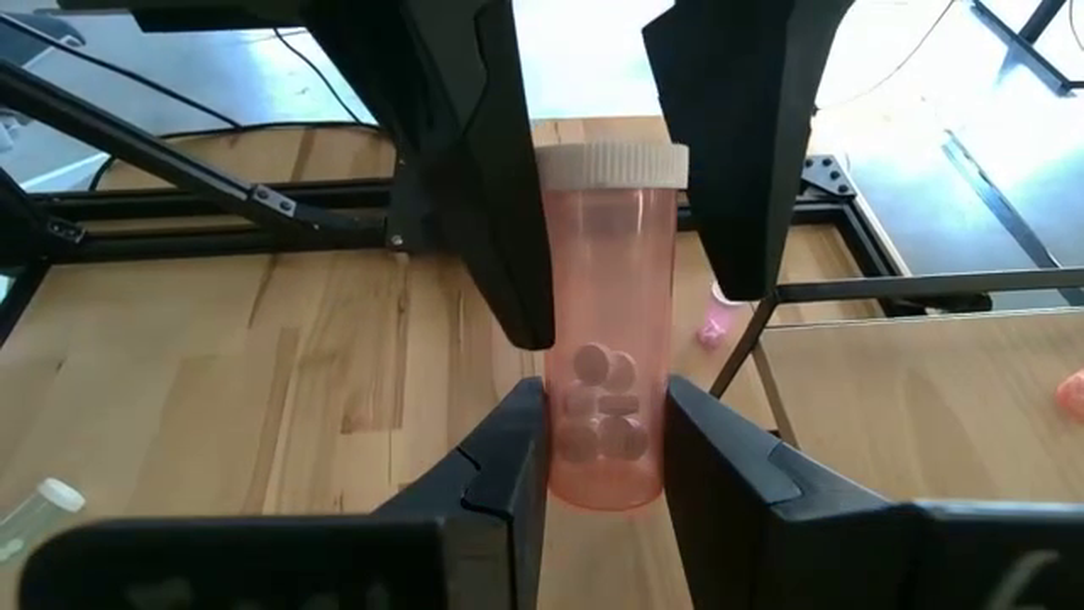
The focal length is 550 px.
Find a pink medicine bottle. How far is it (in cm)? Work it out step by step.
Pixel: (612, 180)
Endpoints: (612, 143), (612, 509)
Apparent span = 509 - 143 = 366 px
Physical span ≈ 6.1 cm
Depth = focal length · physical span / apparent span = 550 · 6.1 / 366 = 9.2 cm
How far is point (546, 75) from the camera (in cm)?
68.7
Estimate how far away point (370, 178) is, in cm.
53.2
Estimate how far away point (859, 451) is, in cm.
24.2
